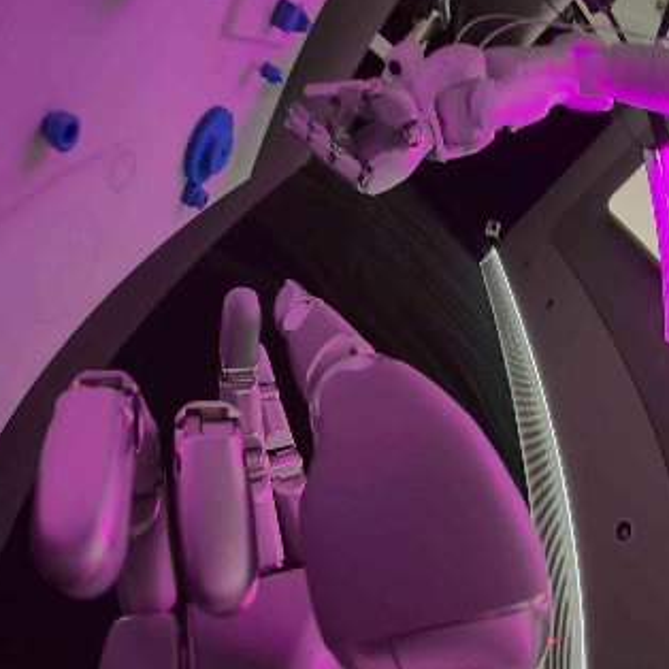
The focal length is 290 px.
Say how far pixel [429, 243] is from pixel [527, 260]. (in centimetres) 108.8
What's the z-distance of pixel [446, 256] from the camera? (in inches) 93.0
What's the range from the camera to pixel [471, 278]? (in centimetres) 261.8
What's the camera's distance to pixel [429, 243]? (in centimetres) 221.2
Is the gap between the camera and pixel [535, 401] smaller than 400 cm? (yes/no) Yes.
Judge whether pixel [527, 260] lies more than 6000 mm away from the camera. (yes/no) No.
